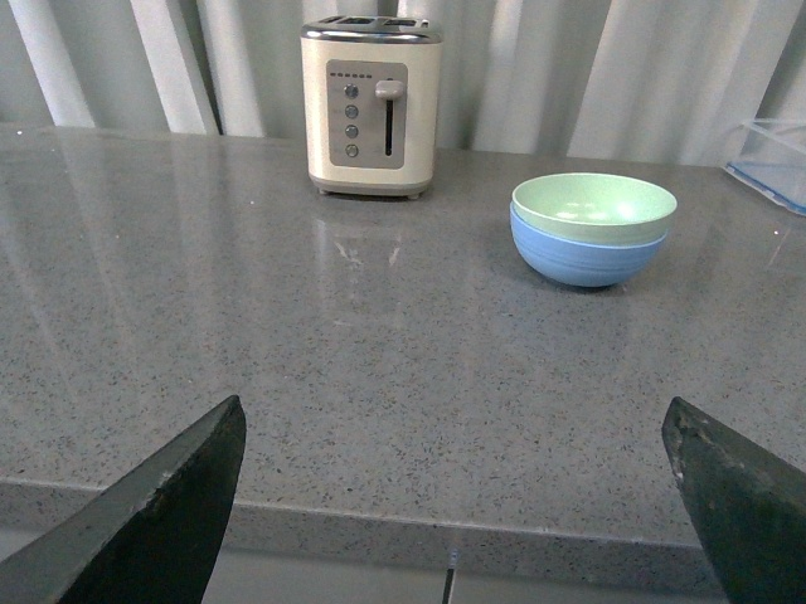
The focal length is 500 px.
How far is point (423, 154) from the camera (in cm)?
56.2
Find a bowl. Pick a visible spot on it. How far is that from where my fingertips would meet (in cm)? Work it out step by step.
Where the fingertips would meet: pixel (447, 415), depth ≈ 10.2 cm
Bowl: pixel (577, 206), depth ≈ 47.6 cm
Forward = object depth - fingertip depth = 47.6 - 10.2 = 37.4 cm
Right of the fingertips ≈ 15.7 cm
Down from the fingertips ≈ -11.9 cm
Distance = √(forward² + right² + down²) = √(37.4² + 15.7² + (-11.9)²) = 42.3 cm
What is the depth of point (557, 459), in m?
0.274
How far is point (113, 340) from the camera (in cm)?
35.4
